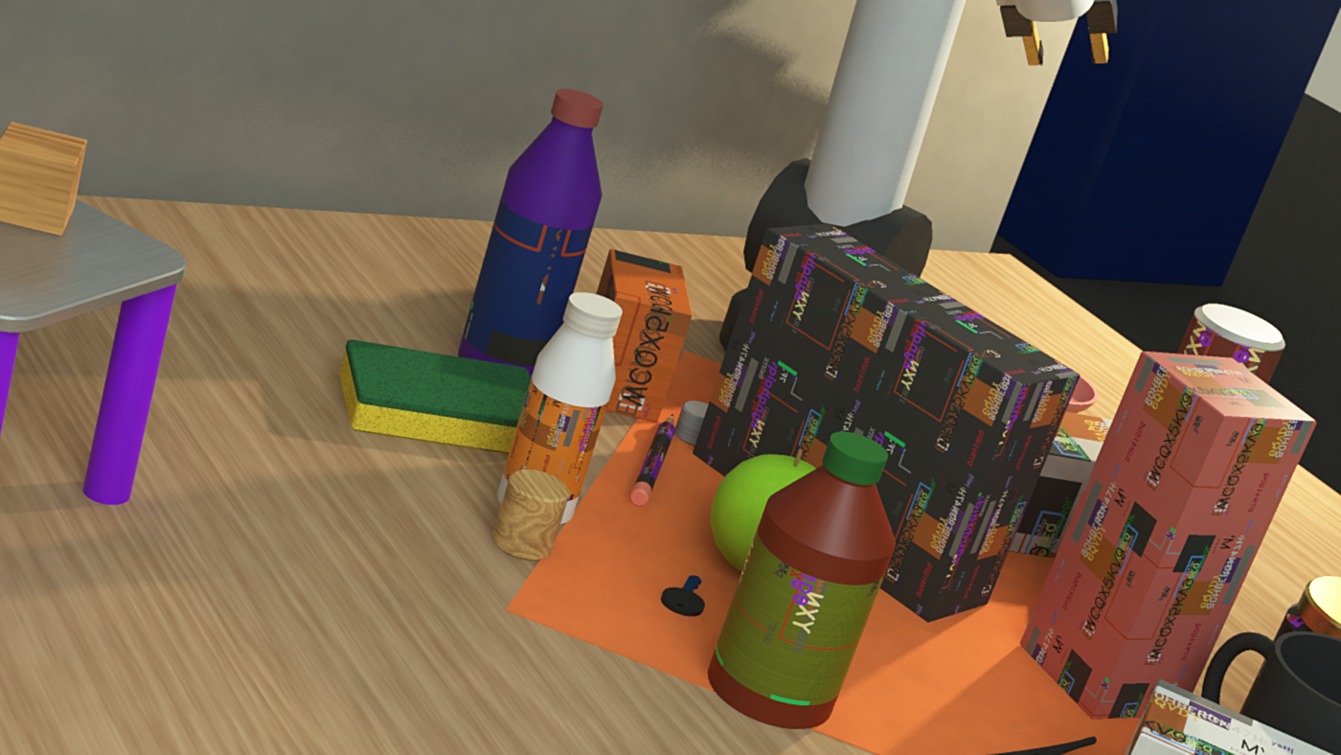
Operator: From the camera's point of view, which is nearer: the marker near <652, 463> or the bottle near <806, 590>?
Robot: the bottle
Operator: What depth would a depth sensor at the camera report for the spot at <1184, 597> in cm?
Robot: 119.1 centimetres
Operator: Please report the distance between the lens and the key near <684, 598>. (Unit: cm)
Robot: 119.2 centimetres
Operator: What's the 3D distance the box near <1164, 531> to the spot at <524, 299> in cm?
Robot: 42.3 centimetres
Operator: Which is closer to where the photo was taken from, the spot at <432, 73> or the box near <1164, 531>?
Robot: the box near <1164, 531>
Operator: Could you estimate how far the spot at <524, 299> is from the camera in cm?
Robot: 135.8 centimetres
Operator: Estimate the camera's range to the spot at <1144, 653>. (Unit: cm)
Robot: 120.0 centimetres
